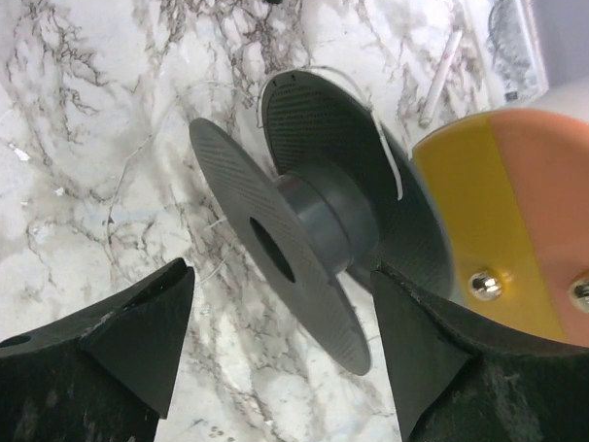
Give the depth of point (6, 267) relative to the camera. 30.7 cm
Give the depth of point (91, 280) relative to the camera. 32.3 cm
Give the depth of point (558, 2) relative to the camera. 45.6 cm
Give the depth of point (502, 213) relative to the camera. 24.2 cm
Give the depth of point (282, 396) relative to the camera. 36.0 cm
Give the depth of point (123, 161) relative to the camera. 33.7 cm
